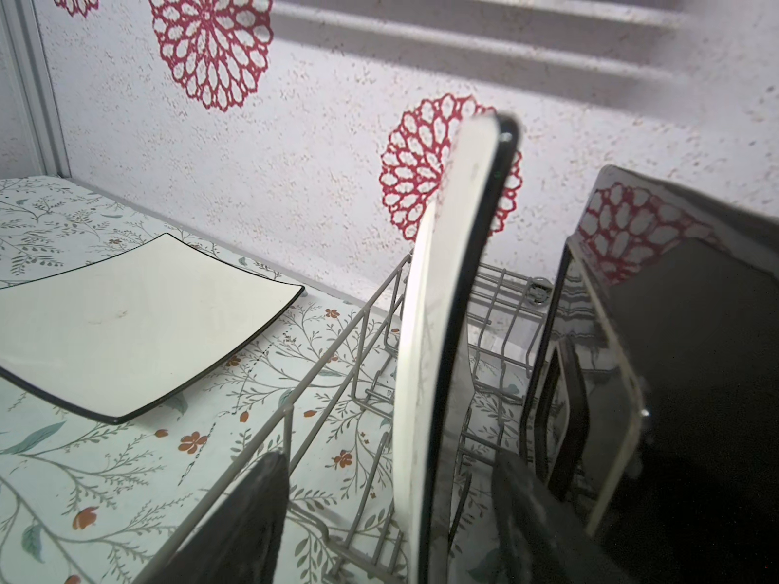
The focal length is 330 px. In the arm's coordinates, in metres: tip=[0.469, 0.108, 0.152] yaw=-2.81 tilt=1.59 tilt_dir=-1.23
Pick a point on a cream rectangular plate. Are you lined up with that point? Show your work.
Cream rectangular plate: at (104, 335)
Spot straight below the gripper: (387, 470)
Error right in the picture ≈ -0.237 m
Error up in the picture ≈ 0.185 m
Picture right, in the arm's axes = (cos(yaw), sin(yaw)) = (cos(-2.81), sin(-2.81)) = (-0.946, -0.326)
Picture up, in the arm's axes = (-sin(yaw), cos(yaw)) = (0.326, -0.946)
Move = error right · picture right + error up · picture up = -0.237 · (-0.946, -0.326) + 0.185 · (0.326, -0.946) = (0.285, -0.098) m
New position = tip + move = (0.469, 0.108) + (0.285, -0.098) = (0.754, 0.010) m
Length of the move = √(0.285² + (-0.098)²) = 0.301 m
Lined up (within 0.02 m)? 0.301 ≥ 0.02, so no
